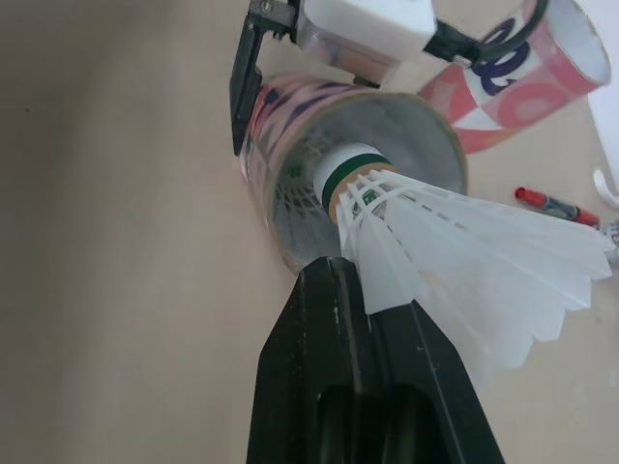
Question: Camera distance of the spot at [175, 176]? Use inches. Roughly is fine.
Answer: 9in.

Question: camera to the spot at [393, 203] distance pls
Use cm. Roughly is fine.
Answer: 9cm.

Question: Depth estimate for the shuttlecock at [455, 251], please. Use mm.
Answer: 84mm.

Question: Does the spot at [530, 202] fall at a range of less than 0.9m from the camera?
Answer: Yes.

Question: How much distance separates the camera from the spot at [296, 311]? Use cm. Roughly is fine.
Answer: 7cm.

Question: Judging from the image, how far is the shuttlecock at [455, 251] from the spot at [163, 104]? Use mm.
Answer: 208mm.

